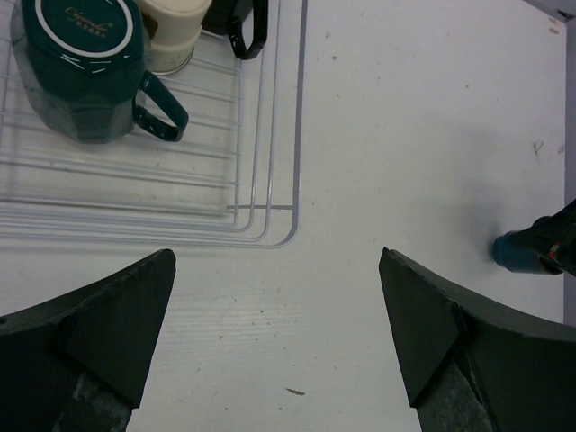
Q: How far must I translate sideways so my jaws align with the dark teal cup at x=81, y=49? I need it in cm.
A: Left by 10.7 cm.
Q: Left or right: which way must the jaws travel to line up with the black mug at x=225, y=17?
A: Left.
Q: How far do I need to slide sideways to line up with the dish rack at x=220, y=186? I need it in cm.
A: Left by 6.6 cm.
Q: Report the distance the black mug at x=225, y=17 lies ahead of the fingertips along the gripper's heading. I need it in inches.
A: 11.0 in.
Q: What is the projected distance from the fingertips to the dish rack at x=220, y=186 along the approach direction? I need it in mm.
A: 187 mm.
